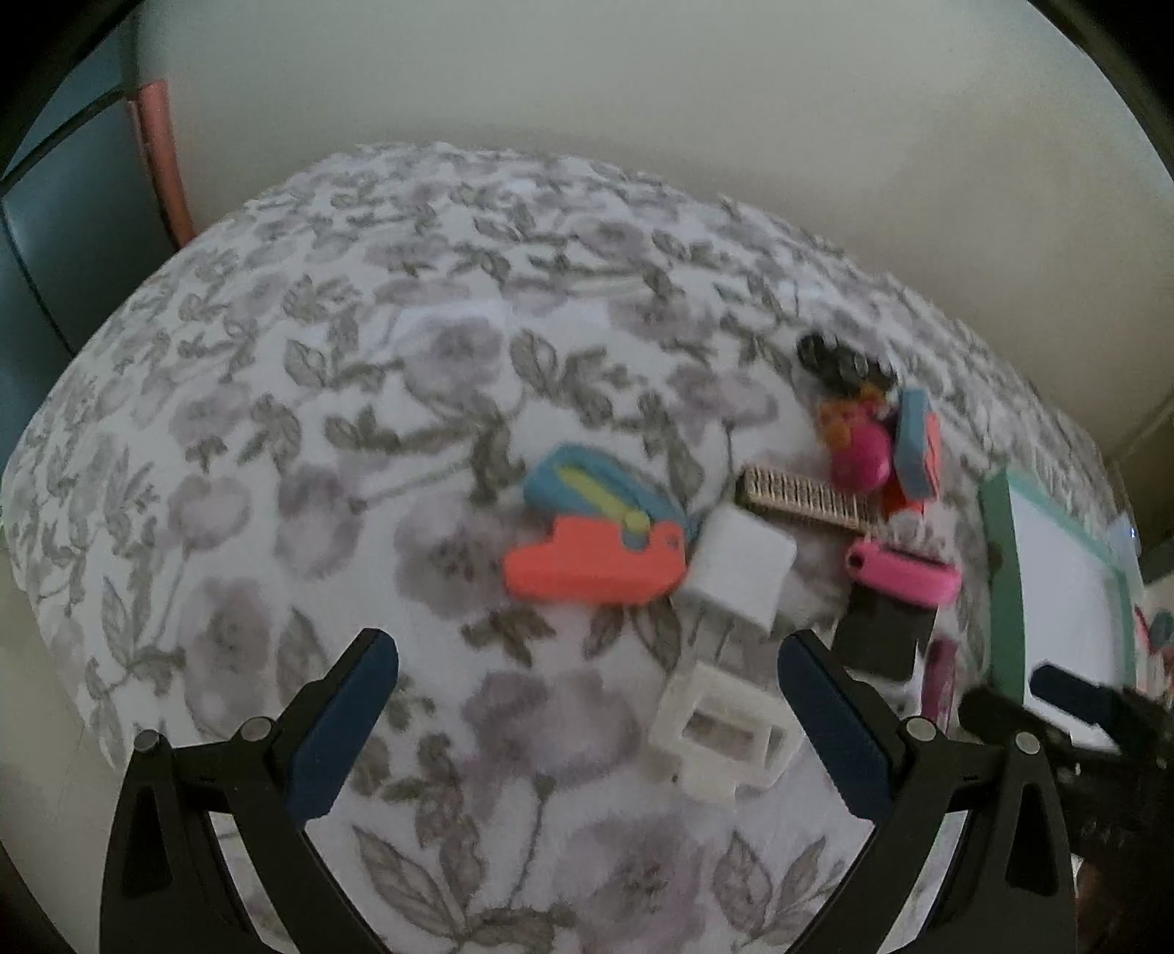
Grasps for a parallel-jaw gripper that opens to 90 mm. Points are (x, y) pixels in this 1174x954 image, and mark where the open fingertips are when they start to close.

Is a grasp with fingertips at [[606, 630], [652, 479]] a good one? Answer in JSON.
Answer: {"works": true}

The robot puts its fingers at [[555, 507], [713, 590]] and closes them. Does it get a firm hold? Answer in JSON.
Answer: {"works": false, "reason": "too_narrow"}

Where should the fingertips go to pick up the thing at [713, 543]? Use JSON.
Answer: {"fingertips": [[610, 634], [653, 476]]}

